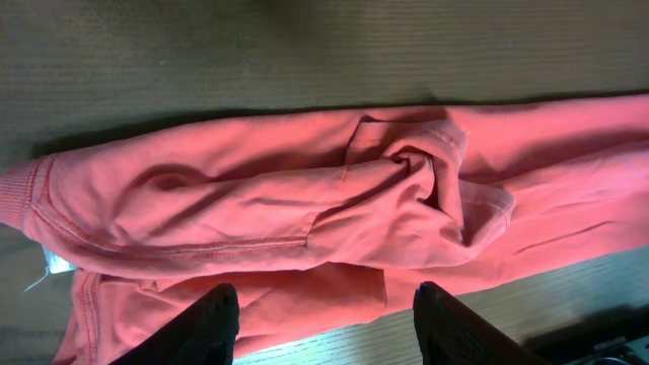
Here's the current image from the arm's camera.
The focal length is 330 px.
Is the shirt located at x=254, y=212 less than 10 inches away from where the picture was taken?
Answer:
Yes
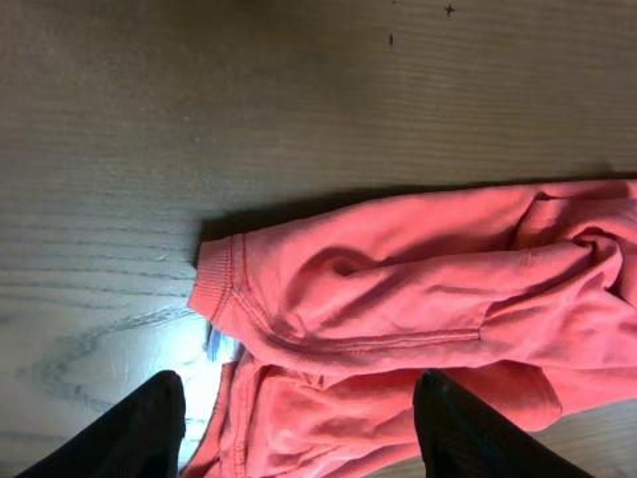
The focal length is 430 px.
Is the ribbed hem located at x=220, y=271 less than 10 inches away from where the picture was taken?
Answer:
Yes
